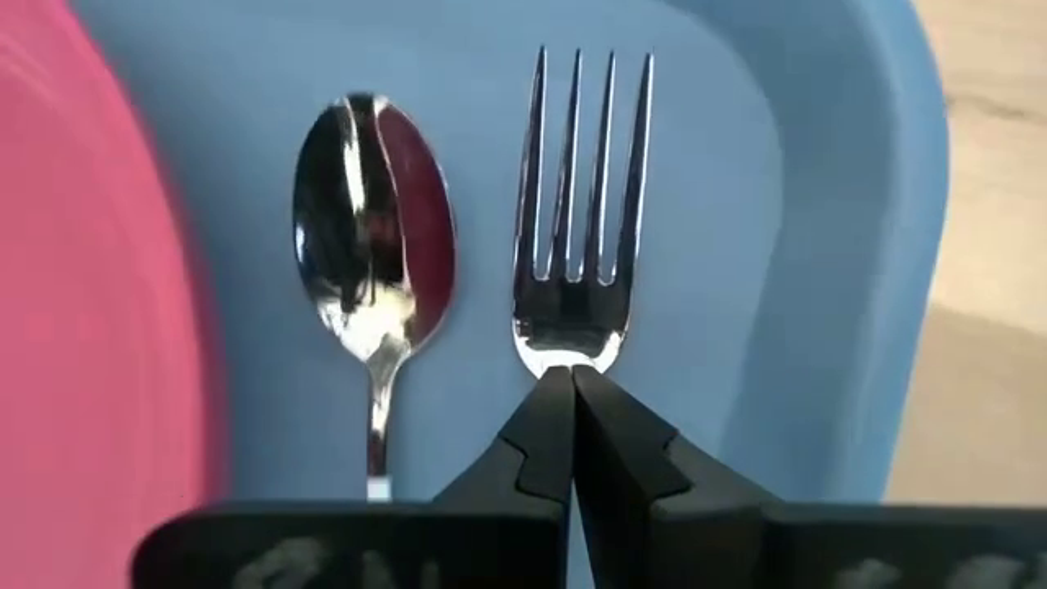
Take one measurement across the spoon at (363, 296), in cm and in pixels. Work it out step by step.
Real size: about 2.9 cm
Edge pixels: (314, 306), (454, 280)
Size in pixels = sqrt((454 - 314)^2 + (306 - 280)^2) = 142 px
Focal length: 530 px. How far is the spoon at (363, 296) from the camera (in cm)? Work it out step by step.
Distance from the camera = focal length * real size / size in pixels = 530 * 2.9 / 142 = 10.8 cm
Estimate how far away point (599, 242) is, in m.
0.118
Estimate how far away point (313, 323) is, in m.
0.123
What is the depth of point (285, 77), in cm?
12.6
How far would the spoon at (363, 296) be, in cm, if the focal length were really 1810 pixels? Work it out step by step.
Distance from the camera = focal length * real size / size in pixels = 1810 * 2.9 / 142 = 37.0 cm
